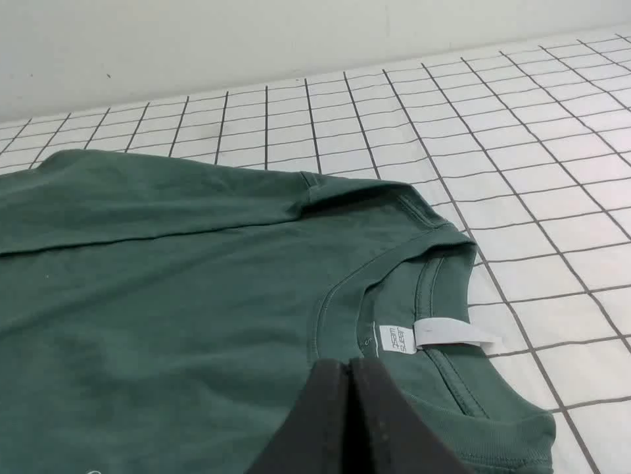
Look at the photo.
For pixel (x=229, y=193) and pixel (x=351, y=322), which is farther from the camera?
Pixel (x=229, y=193).

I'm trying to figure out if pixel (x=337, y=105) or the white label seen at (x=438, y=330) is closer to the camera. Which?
The white label seen at (x=438, y=330).

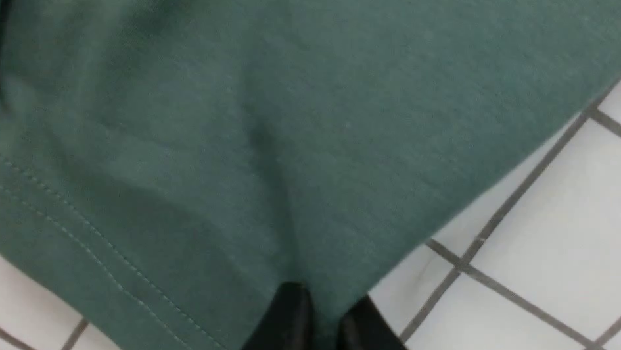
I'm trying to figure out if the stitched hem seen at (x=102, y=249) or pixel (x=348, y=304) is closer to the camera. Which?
Pixel (x=348, y=304).

